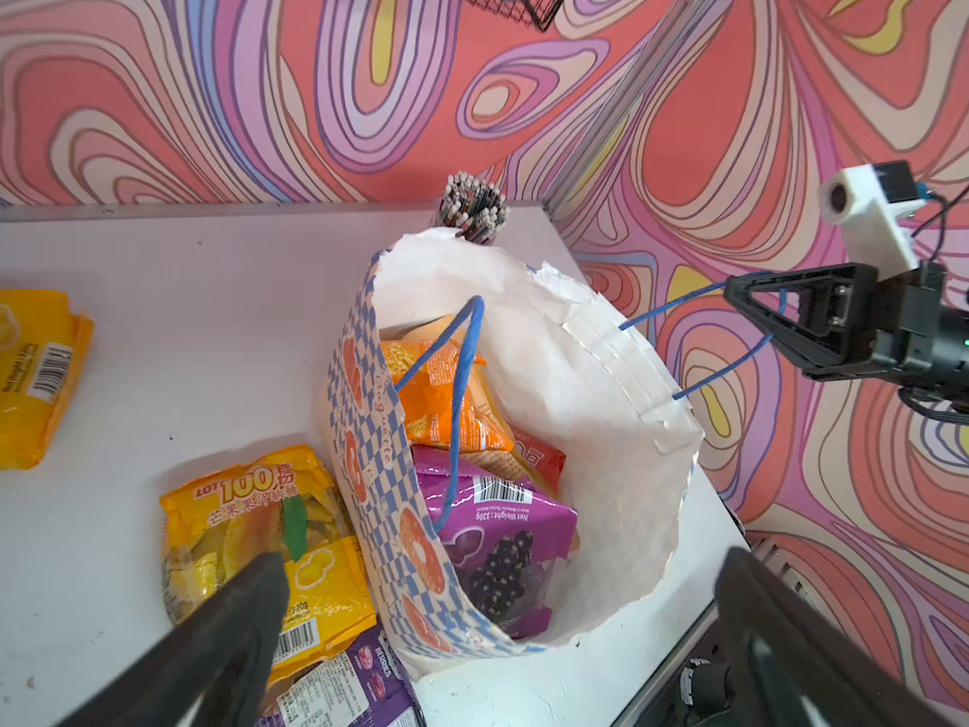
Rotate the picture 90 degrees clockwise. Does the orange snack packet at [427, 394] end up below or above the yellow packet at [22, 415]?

below

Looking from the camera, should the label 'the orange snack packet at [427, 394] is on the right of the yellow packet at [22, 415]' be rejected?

no

